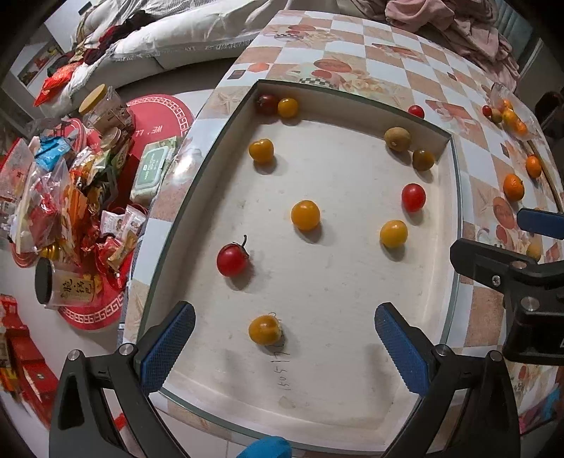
Camera distance of the spot at (177, 395)?
0.116 m.
Camera distance of the spot at (411, 352)?
0.065 m.
Camera distance of the spot at (296, 396)?
0.133 m.
Camera distance of the spot at (461, 184)?
0.174 m.
